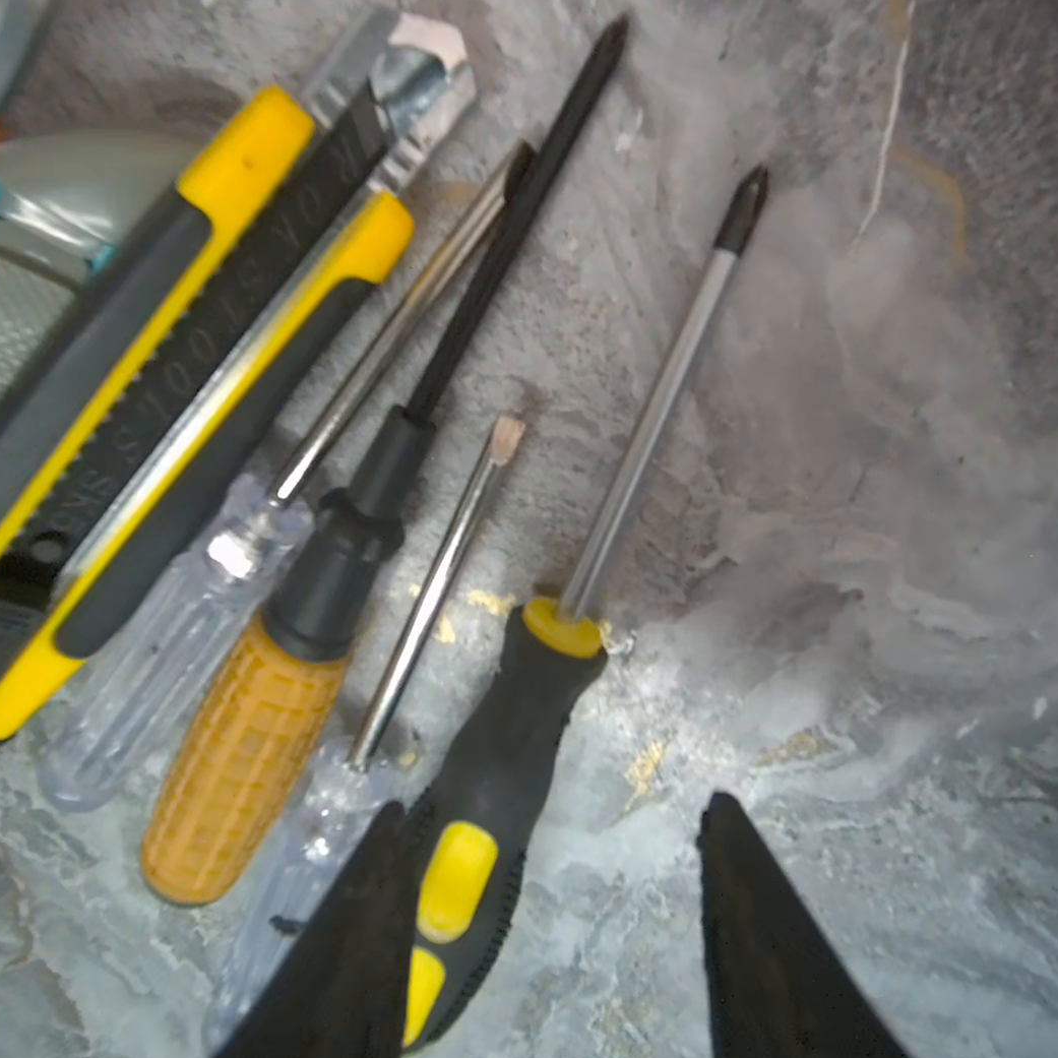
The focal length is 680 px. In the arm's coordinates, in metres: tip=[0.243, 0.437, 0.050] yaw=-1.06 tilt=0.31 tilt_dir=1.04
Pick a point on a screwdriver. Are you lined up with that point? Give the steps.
Screwdriver: at (474, 814)
Going straight down, the gripper lands at: (558, 740)
Error right in the picture ≈ -0.014 m
Error up in the picture ≈ -0.011 m
Picture right, in the arm's axes = (cos(yaw), sin(yaw)) = (cos(-1.06), sin(-1.06)) = (0.489, -0.872)
Picture up, in the arm's axes = (-sin(yaw), cos(yaw)) = (0.872, 0.489)
Move = error right × picture right + error up × picture up = -0.014 × (0.489, -0.872) + (-0.011) × (0.872, 0.489) = (-0.016, 0.007) m
Goal = tip + move = (0.243, 0.437) + (-0.016, 0.007) = (0.227, 0.444) m
Distance to move = √((-0.016)² + 0.007²) = 0.017 m
Lined up (within 0.02 m)? 0.017 < 0.02, so yes
